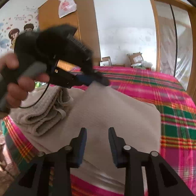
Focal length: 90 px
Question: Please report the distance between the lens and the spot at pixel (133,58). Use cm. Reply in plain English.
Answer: Measured from the camera, the spot at pixel (133,58) is 121.6 cm away.

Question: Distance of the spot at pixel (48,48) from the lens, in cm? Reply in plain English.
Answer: Relative to the camera, the spot at pixel (48,48) sits at a depth of 10.1 cm.

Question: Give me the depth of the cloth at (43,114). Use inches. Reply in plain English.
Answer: The cloth at (43,114) lies at roughly 7.2 in from the camera.

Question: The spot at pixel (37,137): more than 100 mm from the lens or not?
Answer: Yes

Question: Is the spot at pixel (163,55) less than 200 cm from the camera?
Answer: Yes

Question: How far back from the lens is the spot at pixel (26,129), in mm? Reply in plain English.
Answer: Seen from the camera, the spot at pixel (26,129) lies at a depth of 174 mm.

